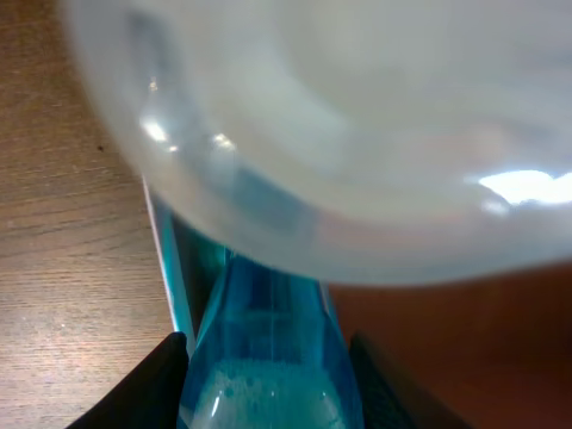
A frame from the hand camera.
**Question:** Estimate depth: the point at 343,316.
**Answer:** 21.2 centimeters

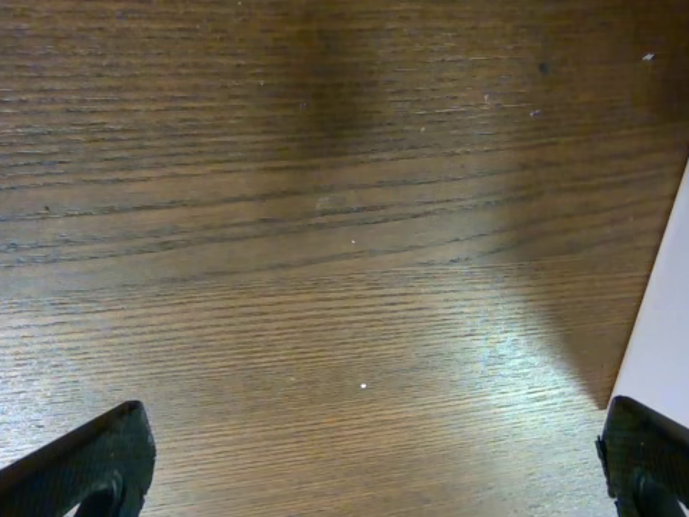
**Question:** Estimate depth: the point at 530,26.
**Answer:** 11.8 centimeters

